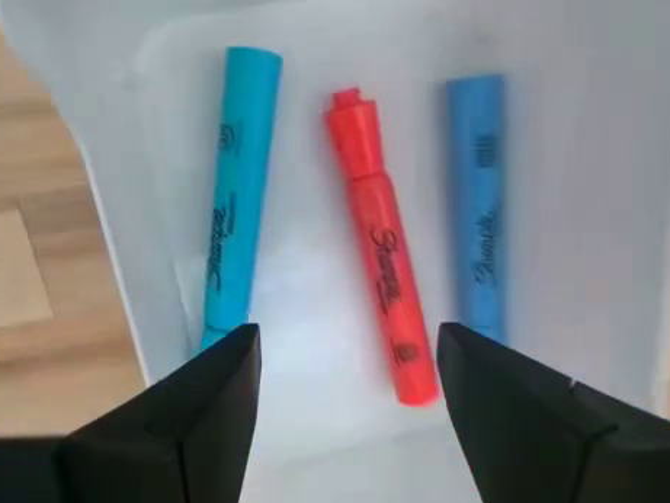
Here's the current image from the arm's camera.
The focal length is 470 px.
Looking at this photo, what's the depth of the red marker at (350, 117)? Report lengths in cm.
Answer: 15.4 cm.
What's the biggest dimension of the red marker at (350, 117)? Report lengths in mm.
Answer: 121 mm.
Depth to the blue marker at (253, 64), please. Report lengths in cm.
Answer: 14.4 cm.
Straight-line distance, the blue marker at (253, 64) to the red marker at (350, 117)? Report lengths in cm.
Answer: 3.5 cm.
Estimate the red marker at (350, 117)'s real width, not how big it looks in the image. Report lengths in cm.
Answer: 1.5 cm.
